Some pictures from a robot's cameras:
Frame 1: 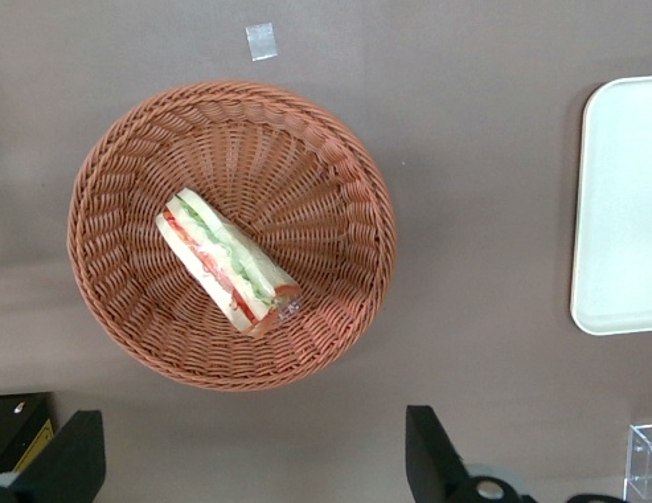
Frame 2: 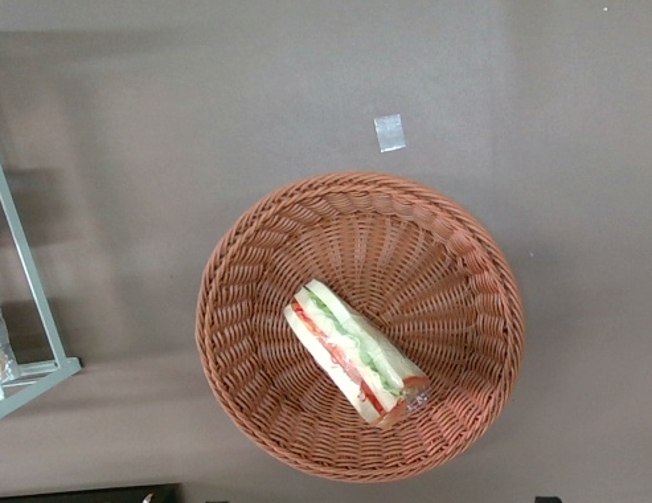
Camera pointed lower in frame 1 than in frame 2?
yes
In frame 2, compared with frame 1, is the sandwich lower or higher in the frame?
lower
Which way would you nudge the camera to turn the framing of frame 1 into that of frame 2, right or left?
left
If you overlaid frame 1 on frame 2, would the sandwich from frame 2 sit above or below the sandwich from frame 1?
below
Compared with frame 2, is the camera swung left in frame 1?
no
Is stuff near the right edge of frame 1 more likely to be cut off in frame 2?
yes
